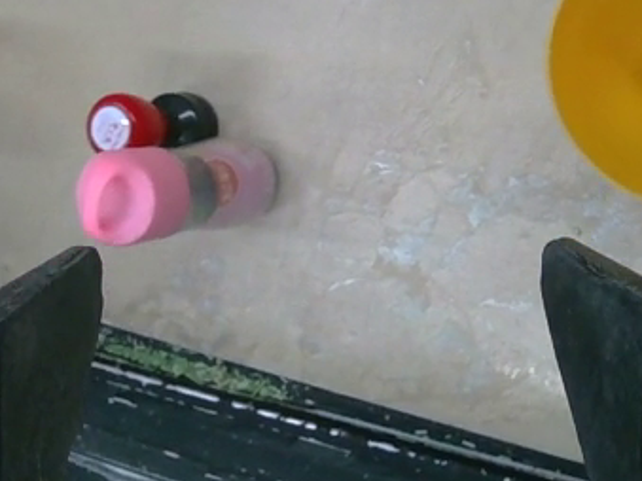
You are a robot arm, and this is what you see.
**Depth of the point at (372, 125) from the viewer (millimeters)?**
397 millimeters

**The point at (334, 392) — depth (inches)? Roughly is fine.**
17 inches

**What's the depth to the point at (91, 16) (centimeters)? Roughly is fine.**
45 centimeters

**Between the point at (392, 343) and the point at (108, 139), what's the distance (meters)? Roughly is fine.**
0.18 meters

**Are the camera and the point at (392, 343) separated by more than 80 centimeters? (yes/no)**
No

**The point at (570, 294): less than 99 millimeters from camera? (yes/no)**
No

